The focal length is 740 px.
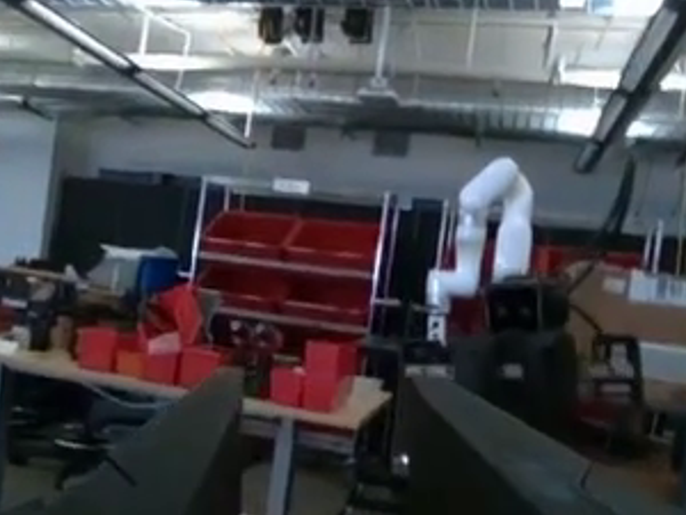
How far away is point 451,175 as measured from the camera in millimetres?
5251

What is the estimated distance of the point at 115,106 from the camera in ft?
17.519

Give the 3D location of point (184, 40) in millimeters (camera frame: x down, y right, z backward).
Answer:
(-1415, -1046, -4792)

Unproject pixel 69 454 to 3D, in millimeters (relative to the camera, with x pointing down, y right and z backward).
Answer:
(1029, -1434, -3718)

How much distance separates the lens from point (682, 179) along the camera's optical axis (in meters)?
5.252

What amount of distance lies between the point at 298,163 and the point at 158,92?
1.087 meters

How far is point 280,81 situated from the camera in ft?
16.452

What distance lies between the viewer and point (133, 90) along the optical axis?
5.203 meters

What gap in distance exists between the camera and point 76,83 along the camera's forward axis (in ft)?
16.722

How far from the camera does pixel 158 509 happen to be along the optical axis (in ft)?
0.207

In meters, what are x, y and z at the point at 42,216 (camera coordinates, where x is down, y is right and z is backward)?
(-0.298, -2.172, -5.157)

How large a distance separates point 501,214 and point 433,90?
9.212 feet

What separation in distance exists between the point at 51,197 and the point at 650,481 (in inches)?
172.63

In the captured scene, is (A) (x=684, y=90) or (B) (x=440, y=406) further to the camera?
(A) (x=684, y=90)

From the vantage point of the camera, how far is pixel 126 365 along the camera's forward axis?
239.9cm

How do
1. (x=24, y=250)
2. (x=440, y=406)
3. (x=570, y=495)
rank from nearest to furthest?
(x=570, y=495) → (x=440, y=406) → (x=24, y=250)

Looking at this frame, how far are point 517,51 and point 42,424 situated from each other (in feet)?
11.533

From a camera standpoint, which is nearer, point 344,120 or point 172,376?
point 172,376

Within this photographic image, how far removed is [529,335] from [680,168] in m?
5.143

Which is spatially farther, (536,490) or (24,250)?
(24,250)

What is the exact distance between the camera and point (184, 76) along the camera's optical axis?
16.648ft

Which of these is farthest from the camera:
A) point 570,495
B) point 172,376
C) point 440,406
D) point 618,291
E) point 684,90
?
point 684,90

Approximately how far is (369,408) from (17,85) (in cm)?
411.3
